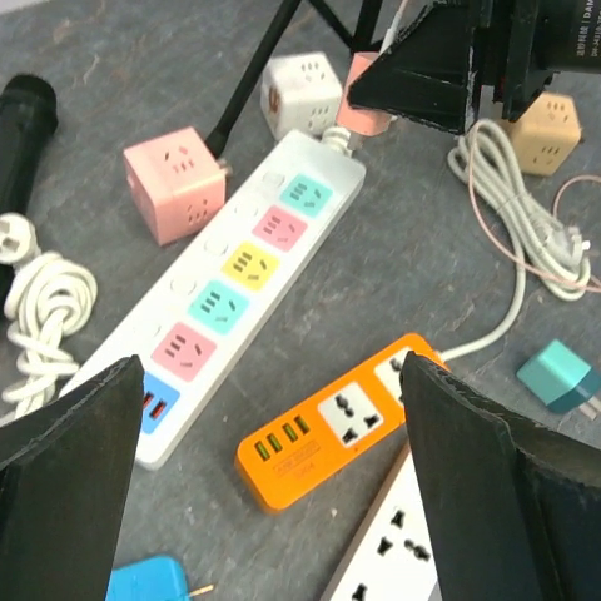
Going to the pink socket cube at (174, 174) and then back again, does the gripper move rightward first, in the camera's view?
Options: yes | no
no
If objects are stored in an array ordered by image column, with index 0 at the left, which gets index 0: the pink socket cube at (174, 174) or the orange power strip?
Options: the pink socket cube | the orange power strip
the pink socket cube
If the picture loses rows of pixels from its bottom, does the orange power strip outlast the pink socket cube at (174, 174)?
Options: yes | no
no
